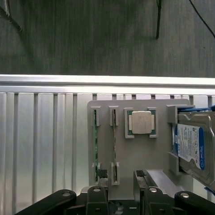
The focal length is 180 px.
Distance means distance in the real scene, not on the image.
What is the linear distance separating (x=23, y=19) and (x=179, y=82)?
1240 millimetres

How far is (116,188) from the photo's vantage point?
0.345 meters

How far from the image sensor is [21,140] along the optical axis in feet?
1.169

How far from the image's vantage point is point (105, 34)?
3.999 ft

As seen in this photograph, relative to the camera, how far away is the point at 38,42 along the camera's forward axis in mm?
1206

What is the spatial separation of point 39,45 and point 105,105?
1.049 m

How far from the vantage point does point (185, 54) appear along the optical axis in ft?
4.022

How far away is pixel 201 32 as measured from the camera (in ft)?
4.065

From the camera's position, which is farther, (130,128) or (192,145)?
(130,128)

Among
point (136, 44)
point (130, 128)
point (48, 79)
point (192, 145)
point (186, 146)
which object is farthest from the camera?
point (136, 44)

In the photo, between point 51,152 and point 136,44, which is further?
point 136,44

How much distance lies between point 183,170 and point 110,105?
0.591 ft

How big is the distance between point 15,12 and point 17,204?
1287 mm

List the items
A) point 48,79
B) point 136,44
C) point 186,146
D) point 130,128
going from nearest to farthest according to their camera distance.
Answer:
point 186,146, point 130,128, point 48,79, point 136,44

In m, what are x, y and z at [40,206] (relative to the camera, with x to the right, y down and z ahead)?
(-0.032, 0.047, 0.083)

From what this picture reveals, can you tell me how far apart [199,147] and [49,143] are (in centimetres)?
27.2

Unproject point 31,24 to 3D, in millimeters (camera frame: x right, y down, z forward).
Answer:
(-517, -564, 1213)

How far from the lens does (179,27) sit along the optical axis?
1.237 meters

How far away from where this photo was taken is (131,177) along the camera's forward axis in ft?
1.137

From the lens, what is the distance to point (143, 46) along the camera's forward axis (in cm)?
122.1

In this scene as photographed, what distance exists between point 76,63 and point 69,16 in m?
0.335

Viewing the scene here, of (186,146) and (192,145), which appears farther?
(186,146)

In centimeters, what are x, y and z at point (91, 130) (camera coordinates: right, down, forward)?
(-3.1, 4.5, 35.3)
